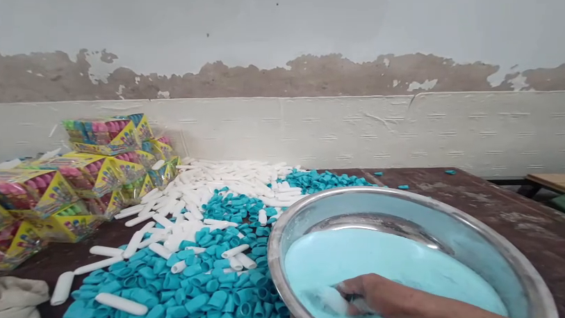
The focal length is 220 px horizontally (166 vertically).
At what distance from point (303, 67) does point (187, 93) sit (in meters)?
0.42

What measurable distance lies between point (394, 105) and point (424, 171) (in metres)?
0.43

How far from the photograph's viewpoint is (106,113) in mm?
843

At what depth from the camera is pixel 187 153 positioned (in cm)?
91.7

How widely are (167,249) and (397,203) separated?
48.7 cm

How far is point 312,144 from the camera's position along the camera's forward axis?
95.0 cm

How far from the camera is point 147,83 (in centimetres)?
79.7

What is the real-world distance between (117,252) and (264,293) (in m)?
0.37

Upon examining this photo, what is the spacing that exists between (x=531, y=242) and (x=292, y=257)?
62.1cm

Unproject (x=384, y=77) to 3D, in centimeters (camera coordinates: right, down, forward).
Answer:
(34.6, -36.1, 86.6)

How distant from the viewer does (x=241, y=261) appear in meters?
0.39

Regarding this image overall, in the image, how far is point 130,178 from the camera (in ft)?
2.06

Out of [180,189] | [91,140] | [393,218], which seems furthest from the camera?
[180,189]

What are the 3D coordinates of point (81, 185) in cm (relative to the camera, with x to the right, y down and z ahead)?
(-49.7, 8.5, 49.0)

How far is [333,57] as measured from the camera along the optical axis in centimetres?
82.2

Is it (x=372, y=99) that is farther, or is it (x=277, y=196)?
(x=372, y=99)

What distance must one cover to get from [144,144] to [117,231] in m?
0.40

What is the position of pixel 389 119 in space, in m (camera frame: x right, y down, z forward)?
(0.415, -0.195, 0.949)

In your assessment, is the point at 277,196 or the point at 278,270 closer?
the point at 278,270

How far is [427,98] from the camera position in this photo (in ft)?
3.05

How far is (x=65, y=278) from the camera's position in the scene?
1.147 ft

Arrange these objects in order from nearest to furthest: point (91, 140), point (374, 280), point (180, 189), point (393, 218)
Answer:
point (374, 280) < point (393, 218) < point (91, 140) < point (180, 189)

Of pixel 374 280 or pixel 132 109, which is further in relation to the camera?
pixel 132 109
